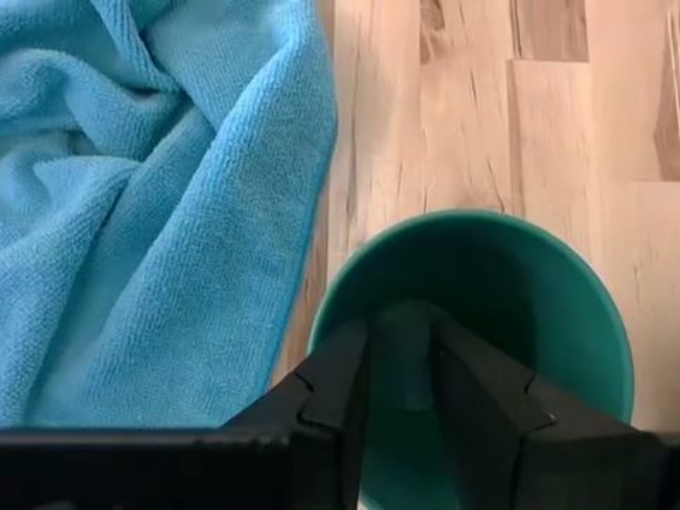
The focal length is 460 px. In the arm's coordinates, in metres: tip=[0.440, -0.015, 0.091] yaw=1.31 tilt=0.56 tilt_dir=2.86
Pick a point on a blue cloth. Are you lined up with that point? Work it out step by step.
Blue cloth: pixel (123, 121)
Going straight down, the gripper lands at: (384, 347)
Offset right in the picture ≈ -0.113 m
Offset up in the picture ≈ 0.095 m
Picture right, in the arm's axes = (cos(yaw), sin(yaw)) = (cos(1.31), sin(1.31)) = (0.258, 0.966)
Picture up, in the arm's axes = (-sin(yaw), cos(yaw)) = (-0.966, 0.258)
Move = offset right × picture right + offset up × picture up = -0.113 × (0.258, 0.966) + 0.095 × (-0.966, 0.258) = (-0.121, -0.085) m
Target = tip + move = (0.440, -0.015) + (-0.121, -0.085) = (0.319, -0.100) m
Distance to move = √((-0.121)² + (-0.085)²) = 0.148 m
Lined up (within 0.02 m)? 0.148 ≥ 0.02, so no
